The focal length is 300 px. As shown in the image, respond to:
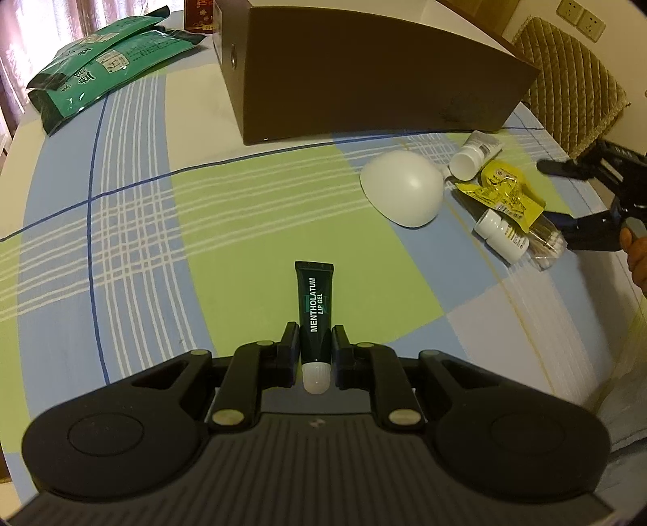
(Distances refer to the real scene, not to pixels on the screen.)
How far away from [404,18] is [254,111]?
37.8 cm

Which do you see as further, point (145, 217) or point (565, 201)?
point (565, 201)

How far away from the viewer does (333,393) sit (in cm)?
15.6

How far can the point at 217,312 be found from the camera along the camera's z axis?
169 mm

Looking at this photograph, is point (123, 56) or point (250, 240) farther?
point (123, 56)

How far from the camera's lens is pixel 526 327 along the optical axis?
7.83 inches

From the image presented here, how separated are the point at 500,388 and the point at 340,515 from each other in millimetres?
53

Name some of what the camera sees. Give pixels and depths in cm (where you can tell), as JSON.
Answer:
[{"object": "yellow packet", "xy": [506, 194], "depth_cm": 23.8}, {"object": "dark green lip gel tube", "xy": [315, 299], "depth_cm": 14.1}, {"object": "dark brown box", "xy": [364, 73], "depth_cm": 20.1}, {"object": "checked tablecloth", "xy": [162, 243], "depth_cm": 18.2}, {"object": "red carton", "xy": [197, 14], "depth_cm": 29.4}, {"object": "quilted cushion", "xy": [566, 81]}]

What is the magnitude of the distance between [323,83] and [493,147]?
203mm

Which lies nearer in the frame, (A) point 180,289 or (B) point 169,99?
(A) point 180,289

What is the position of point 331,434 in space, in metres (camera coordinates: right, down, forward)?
(0.003, 0.037, 0.055)

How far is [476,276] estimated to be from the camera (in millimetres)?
214

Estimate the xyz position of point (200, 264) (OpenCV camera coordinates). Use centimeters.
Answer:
(-7.3, 0.5, 18.1)

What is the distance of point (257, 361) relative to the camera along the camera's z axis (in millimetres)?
88

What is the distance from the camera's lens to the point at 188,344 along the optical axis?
156mm

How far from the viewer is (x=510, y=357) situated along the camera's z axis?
0.184m

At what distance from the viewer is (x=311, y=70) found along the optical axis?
18.5cm

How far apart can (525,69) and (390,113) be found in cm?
18.4
